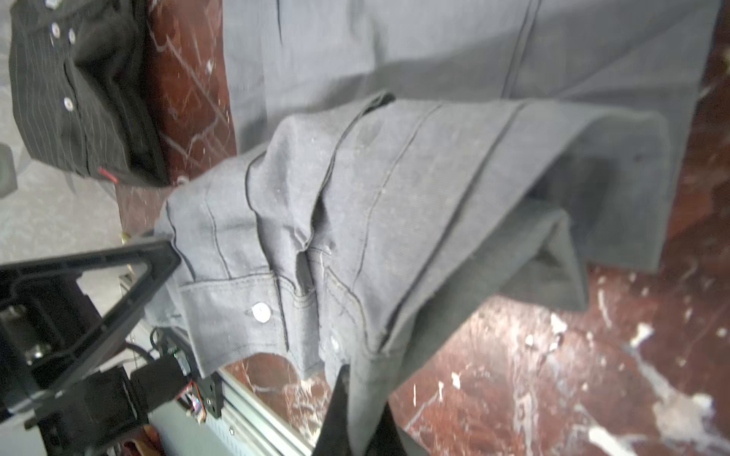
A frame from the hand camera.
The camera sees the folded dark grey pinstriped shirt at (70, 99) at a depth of 325mm.
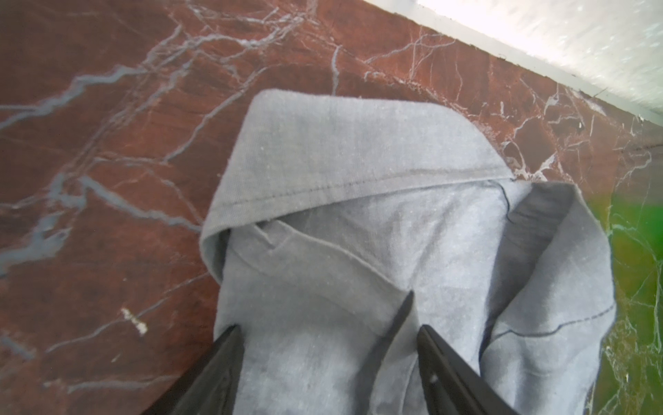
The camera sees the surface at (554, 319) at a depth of 119mm.
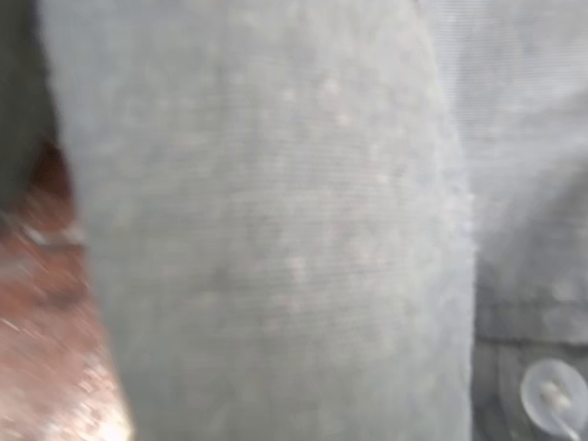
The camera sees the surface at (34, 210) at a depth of 189mm.
